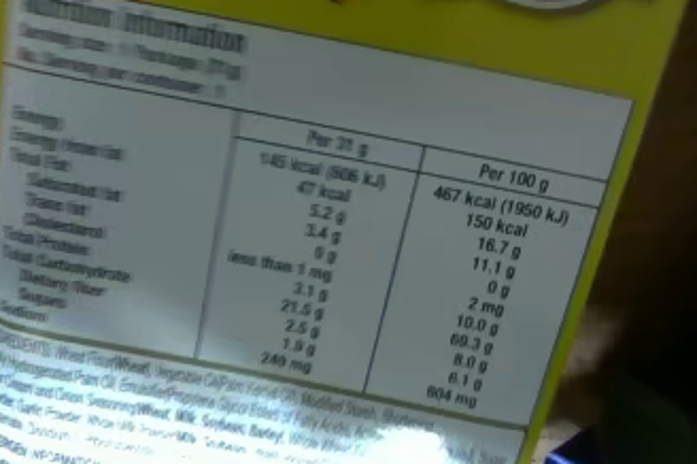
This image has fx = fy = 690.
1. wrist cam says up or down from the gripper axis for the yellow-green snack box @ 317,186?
Up
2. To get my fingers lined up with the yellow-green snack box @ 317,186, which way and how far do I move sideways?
Right by 0.5 centimeters
